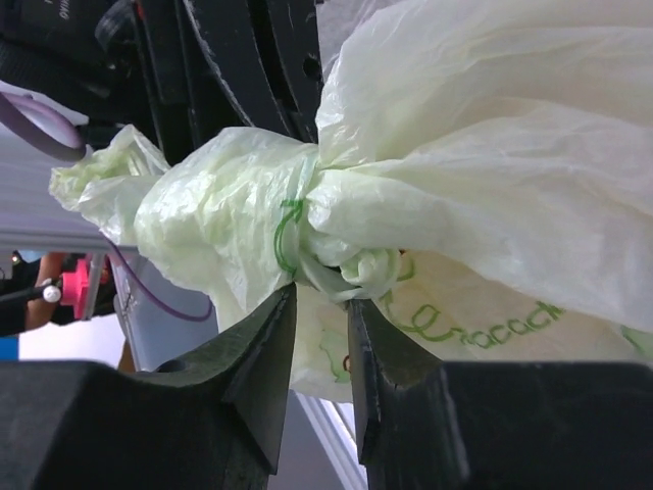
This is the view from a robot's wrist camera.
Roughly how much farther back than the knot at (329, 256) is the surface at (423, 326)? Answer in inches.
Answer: 1.1 inches.
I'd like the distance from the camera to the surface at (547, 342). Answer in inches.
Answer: 5.9 inches.
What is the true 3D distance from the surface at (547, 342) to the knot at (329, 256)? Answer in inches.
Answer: 3.6 inches.
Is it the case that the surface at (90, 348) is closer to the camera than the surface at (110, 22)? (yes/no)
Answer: No.
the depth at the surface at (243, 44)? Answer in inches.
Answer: 5.5 inches.
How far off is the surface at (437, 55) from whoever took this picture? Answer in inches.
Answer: 4.5 inches.
